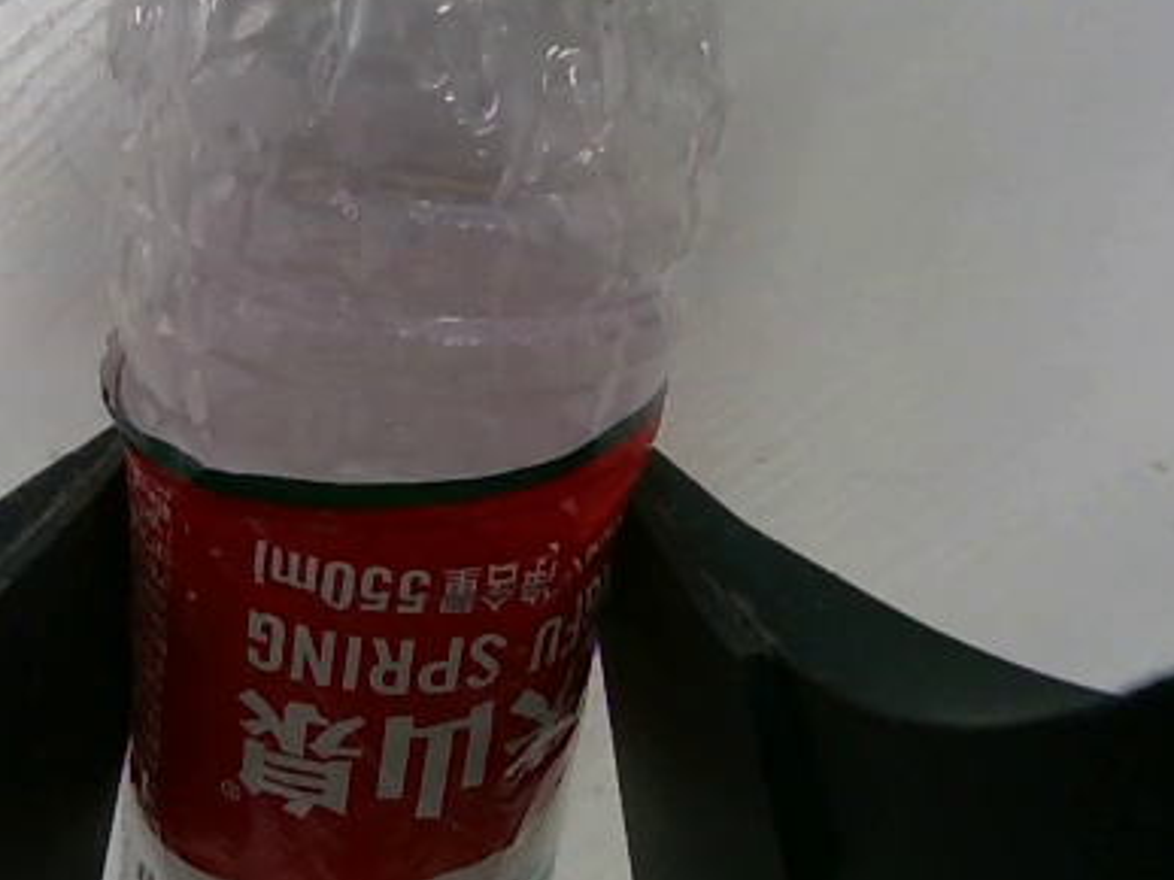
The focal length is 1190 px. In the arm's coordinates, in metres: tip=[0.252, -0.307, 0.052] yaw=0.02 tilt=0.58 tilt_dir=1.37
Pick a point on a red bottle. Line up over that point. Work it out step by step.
Red bottle: pixel (377, 738)
Spot straight below the gripper: (378, 450)
Error right in the picture ≈ -0.004 m
Error up in the picture ≈ -0.011 m
Picture right, in the arm's axes = (cos(yaw), sin(yaw)) = (cos(0.02), sin(0.02)) = (1.000, 0.020)
Picture up, in the arm's axes = (-sin(yaw), cos(yaw)) = (-0.020, 1.000)
Move = error right × picture right + error up × picture up = -0.004 × (1.000, 0.020) + (-0.011) × (-0.020, 1.000) = (-0.004, -0.011) m
Goal = tip + move = (0.252, -0.307) + (-0.004, -0.011) = (0.248, -0.318) m
Length of the move = √((-0.004)² + (-0.011)²) = 0.012 m
Lined up before the move (within 0.02 m)? 0.012 < 0.02, so yes
